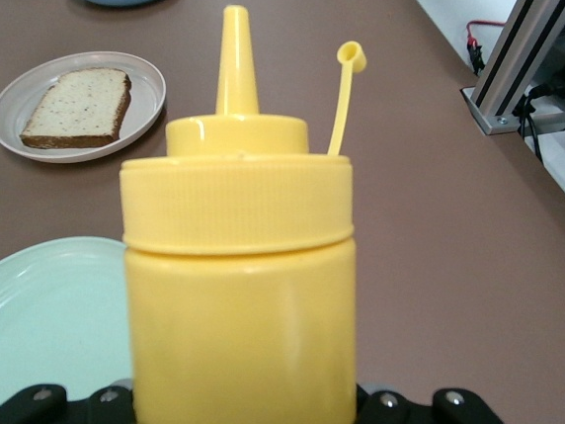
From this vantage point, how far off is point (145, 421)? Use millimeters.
Roughly 86 mm.
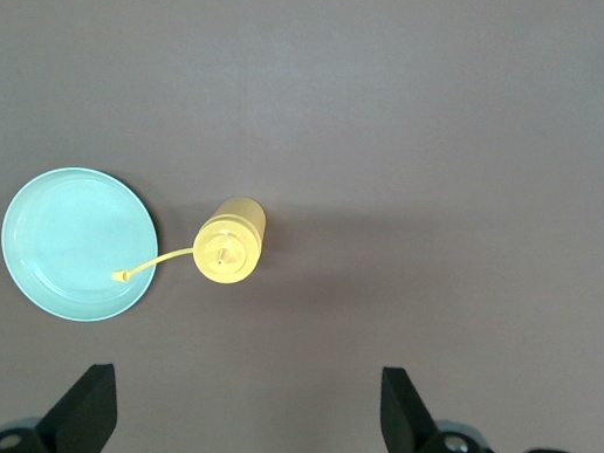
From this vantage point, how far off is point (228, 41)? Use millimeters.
Roughly 536 mm.
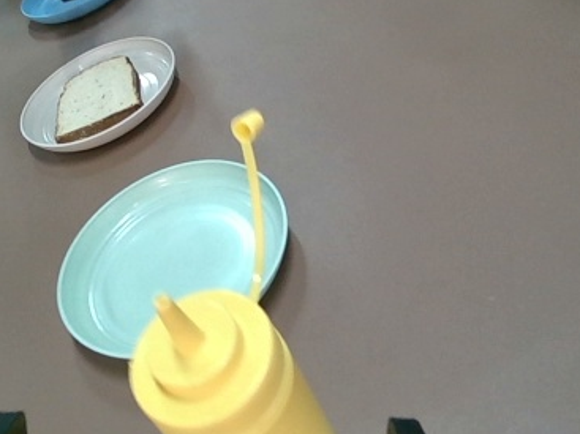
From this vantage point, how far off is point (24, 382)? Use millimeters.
Roughly 470 mm.
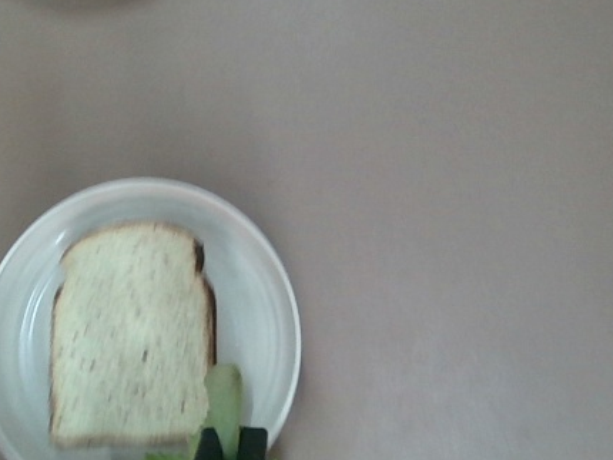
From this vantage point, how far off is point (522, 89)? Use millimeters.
Roughly 365 mm.
